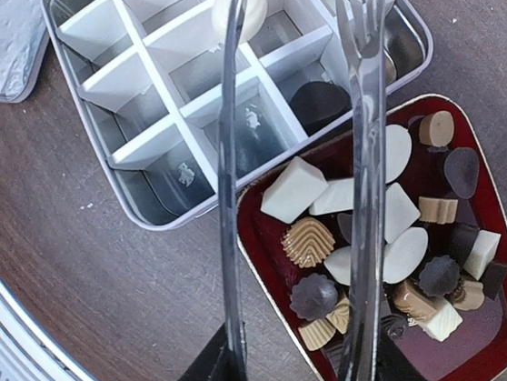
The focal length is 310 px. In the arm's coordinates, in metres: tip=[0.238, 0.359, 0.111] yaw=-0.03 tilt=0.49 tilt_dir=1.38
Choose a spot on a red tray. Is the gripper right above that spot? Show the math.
Red tray: pixel (492, 337)
Where the gripper would land: (287, 268)
Offset right in the image: about 0.176 m
Offset up in the image: about -0.089 m
Image right, in the arm's axes = (cos(yaw), sin(yaw)) = (cos(-0.03), sin(-0.03)) = (1.000, -0.030)
Image up, in the arm's axes = (-sin(yaw), cos(yaw)) = (0.030, 1.000)
Move = offset right * image right + offset up * image up = 0.176 * (1.000, -0.030) + (-0.089) * (0.030, 1.000) = (0.173, -0.094) m
Target = tip + move = (0.238, 0.359) + (0.173, -0.094) = (0.411, 0.265) m
Distance to move = sqrt(0.173^2 + (-0.094)^2) = 0.197 m
Lined up (within 0.02 m)? 0.197 >= 0.02, so no
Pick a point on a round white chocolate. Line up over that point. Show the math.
Round white chocolate: pixel (402, 255)
Where the gripper would land: (287, 268)
Offset right in the image: about 0.071 m
Offset up in the image: about 0.005 m
Image right, in the arm's axes = (cos(yaw), sin(yaw)) = (cos(-0.03), sin(-0.03)) = (1.000, -0.030)
Image up, in the arm's axes = (-sin(yaw), cos(yaw)) = (0.030, 1.000)
Move = offset right * image right + offset up * image up = 0.071 * (1.000, -0.030) + 0.005 * (0.030, 1.000) = (0.071, 0.003) m
Target = tip + move = (0.238, 0.359) + (0.071, 0.003) = (0.309, 0.362) m
Distance to move = sqrt(0.071^2 + 0.003^2) = 0.071 m
Lined up before the move (within 0.02 m)? 0.071 >= 0.02, so no
